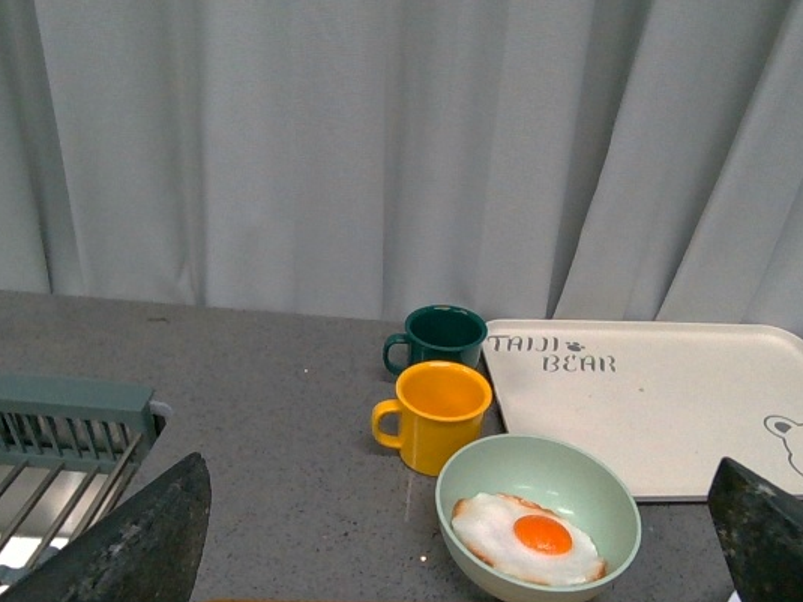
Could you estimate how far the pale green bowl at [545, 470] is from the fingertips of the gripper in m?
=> 0.361
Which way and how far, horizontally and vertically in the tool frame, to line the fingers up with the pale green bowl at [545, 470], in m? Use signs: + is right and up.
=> [0.100, -0.220]
